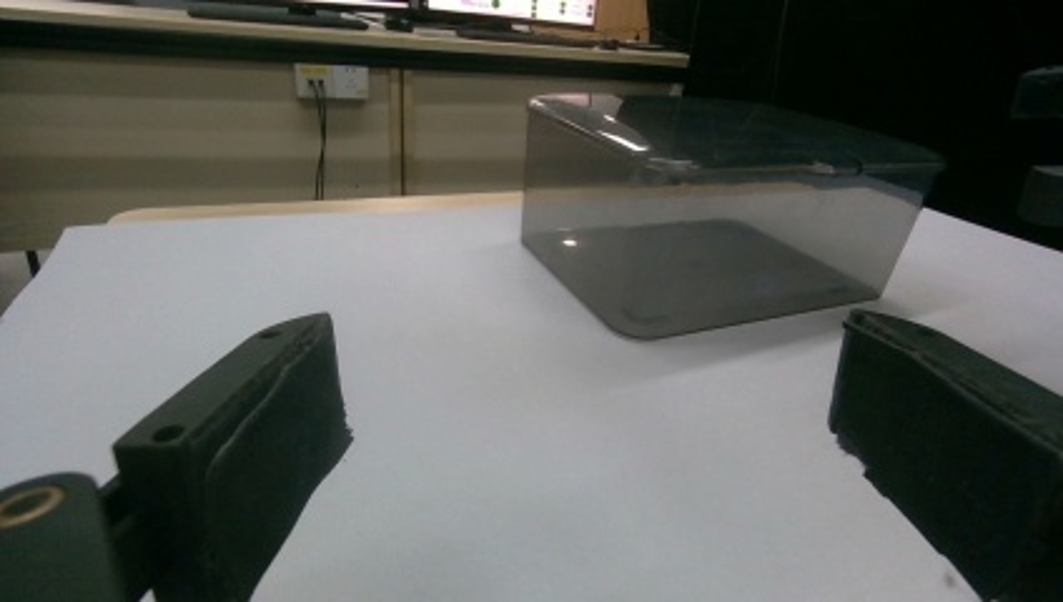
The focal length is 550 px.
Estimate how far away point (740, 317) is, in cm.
32.5
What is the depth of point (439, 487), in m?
0.202
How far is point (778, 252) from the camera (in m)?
0.310
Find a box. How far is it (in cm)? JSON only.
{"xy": [715, 214], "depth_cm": 27.7}
